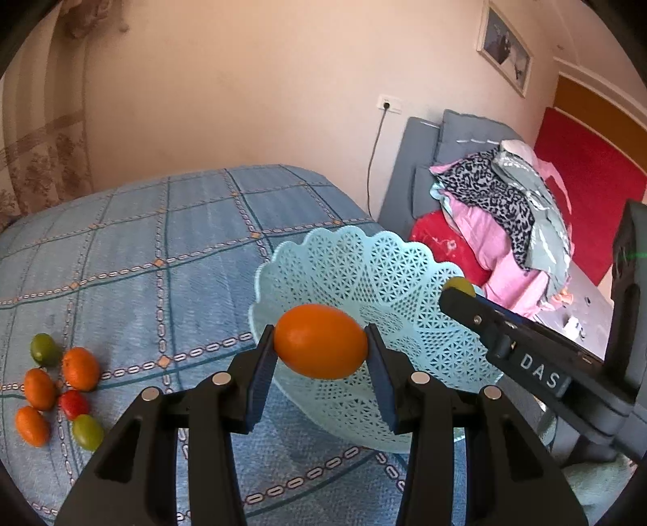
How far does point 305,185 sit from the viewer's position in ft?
1.447

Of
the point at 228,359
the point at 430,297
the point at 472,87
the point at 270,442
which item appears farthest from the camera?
the point at 472,87

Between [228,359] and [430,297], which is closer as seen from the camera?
[228,359]

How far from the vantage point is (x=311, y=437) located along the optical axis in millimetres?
153

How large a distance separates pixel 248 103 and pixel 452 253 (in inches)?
49.10

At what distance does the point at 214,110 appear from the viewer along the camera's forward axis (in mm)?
839

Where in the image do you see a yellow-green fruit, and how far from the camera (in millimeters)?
[459, 285], 155 millimeters

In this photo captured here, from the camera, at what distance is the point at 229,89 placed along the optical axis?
2.630ft

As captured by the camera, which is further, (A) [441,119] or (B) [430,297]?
(A) [441,119]

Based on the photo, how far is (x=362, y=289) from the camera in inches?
10.12

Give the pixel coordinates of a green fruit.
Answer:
[43,349]

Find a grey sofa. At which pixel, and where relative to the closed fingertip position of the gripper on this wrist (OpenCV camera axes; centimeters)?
[425,162], offset (64.9, -68.7, 121.9)

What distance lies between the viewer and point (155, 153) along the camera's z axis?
825 millimetres

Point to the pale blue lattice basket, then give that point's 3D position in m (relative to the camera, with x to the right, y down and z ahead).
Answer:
(364,267), at (0.047, 0.000, 0.261)

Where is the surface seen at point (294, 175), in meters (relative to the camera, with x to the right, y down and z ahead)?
(-0.052, -0.188, 0.482)

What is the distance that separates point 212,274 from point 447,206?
1.343 meters

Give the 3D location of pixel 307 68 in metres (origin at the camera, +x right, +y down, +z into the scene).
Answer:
(-0.060, -0.910, 0.870)

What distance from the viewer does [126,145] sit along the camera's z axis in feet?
2.373

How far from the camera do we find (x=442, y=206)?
4.207 ft

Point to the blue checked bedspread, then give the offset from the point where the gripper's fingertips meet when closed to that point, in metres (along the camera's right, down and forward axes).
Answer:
(170, 251), offset (-0.185, -0.055, 0.136)

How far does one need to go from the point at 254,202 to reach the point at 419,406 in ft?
1.191

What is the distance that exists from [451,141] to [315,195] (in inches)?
50.84

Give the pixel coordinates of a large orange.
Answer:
(322,342)
